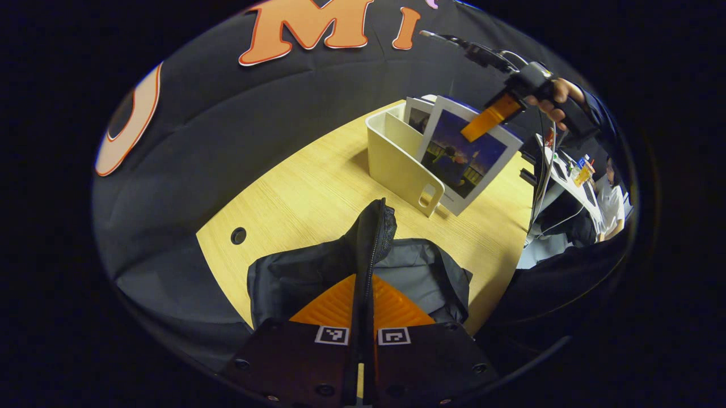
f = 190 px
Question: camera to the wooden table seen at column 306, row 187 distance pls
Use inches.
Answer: That's 19.4 inches.

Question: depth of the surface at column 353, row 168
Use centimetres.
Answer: Its depth is about 52.7 centimetres.

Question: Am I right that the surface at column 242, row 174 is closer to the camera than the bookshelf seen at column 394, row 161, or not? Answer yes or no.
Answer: no

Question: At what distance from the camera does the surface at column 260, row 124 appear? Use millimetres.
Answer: Its depth is about 372 millimetres.

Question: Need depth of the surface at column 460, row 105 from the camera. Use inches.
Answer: 8.0 inches from the camera.

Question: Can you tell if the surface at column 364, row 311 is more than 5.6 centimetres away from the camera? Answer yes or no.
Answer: yes

